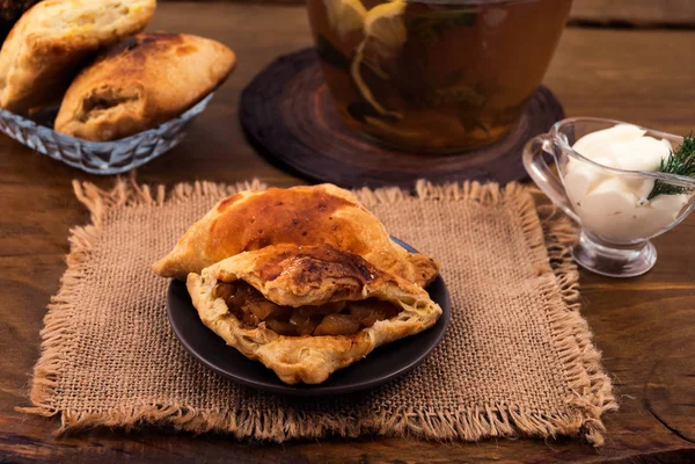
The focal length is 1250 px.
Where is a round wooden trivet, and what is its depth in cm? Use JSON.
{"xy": [349, 156], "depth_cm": 88.6}
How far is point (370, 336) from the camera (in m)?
0.632
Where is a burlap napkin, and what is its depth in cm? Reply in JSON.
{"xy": [441, 399], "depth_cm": 65.9}
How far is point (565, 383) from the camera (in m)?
0.672
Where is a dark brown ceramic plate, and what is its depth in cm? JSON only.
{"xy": [336, 383], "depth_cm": 62.5}
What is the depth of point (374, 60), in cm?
83.3
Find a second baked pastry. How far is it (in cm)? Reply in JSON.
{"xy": [141, 85], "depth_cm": 79.4}
